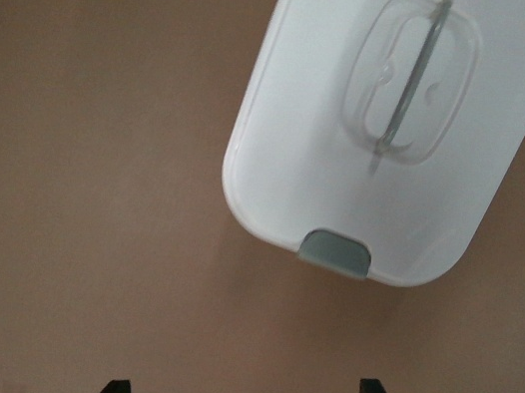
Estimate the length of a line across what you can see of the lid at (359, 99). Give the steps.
Real size ≈ 23.9 cm
Endpoints: (256, 62), (514, 155)
Size in the image = √((514 − 256)² + (155 − 62)²) = 274 px
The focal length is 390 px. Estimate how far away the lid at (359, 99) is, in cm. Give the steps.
Distance from the camera = focal length × real size / size in the image = 390 × 23.9 / 274 = 34.0 cm
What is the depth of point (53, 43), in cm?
41.0
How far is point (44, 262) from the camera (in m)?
0.465
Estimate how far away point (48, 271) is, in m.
0.468
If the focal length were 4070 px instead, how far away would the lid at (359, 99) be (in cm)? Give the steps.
Distance from the camera = focal length × real size / size in the image = 4070 × 23.9 / 274 = 355.0 cm
